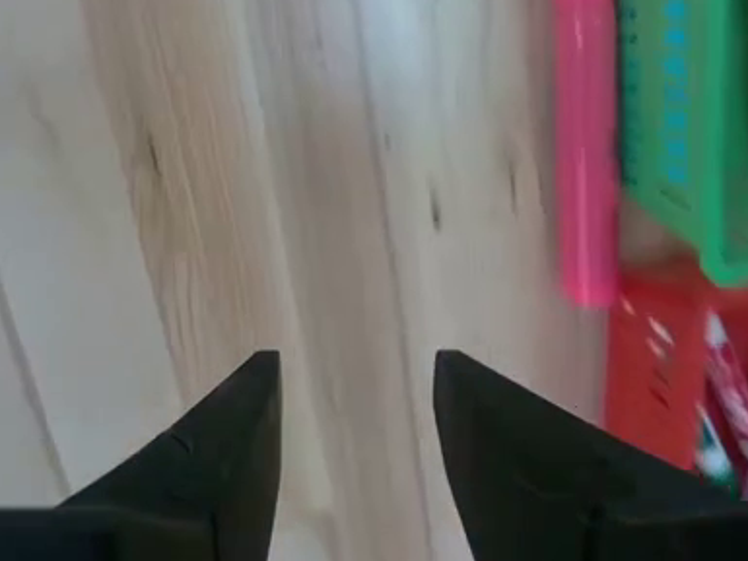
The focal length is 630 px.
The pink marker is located 12 cm from the end effector's fingertips.
